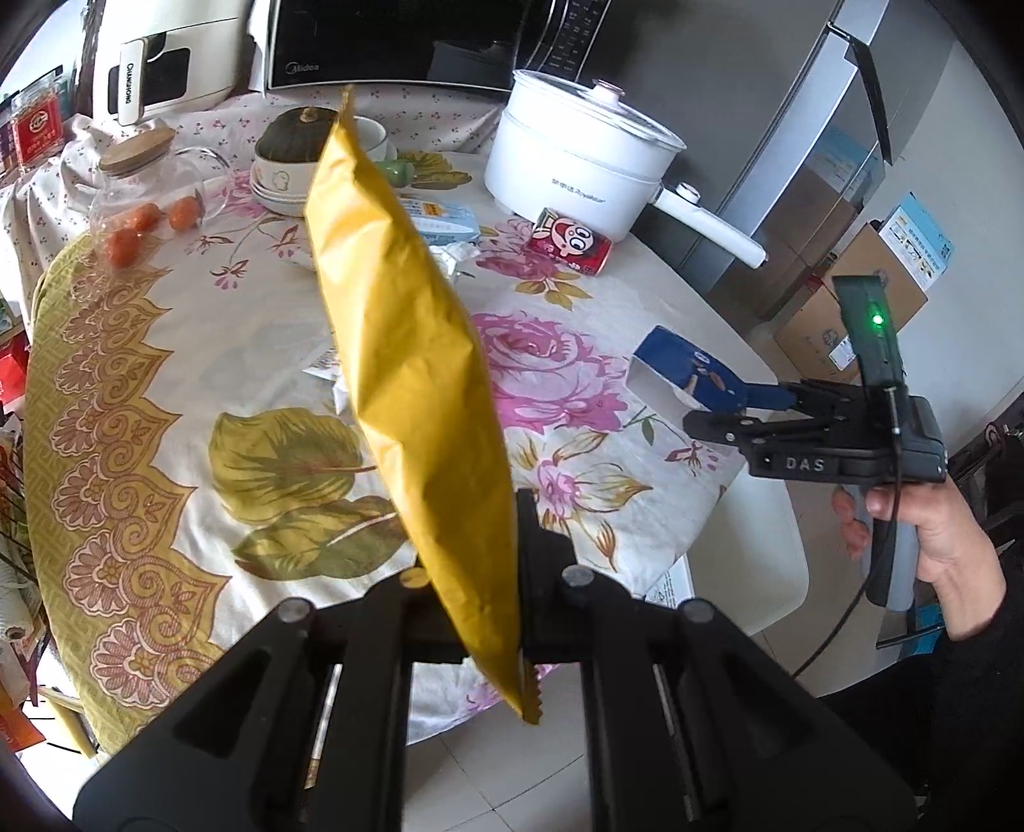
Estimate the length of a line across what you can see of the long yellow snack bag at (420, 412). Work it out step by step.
Real size ~ 2.2 cm
Opposite edges: (360, 428), (491, 394)
Size in pixels = sqrt((491 - 360)**2 + (428 - 394)**2) = 135 px
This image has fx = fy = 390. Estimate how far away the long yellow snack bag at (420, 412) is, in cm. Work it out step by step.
Depth = focal length * real size / size in pixels = 390 * 2.2 / 135 = 6.4 cm
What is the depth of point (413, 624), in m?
0.07
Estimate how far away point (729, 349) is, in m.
0.44
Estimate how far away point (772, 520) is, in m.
0.41
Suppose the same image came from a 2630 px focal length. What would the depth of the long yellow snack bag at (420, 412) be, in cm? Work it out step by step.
Depth = focal length * real size / size in pixels = 2630 * 2.2 / 135 = 42.9 cm
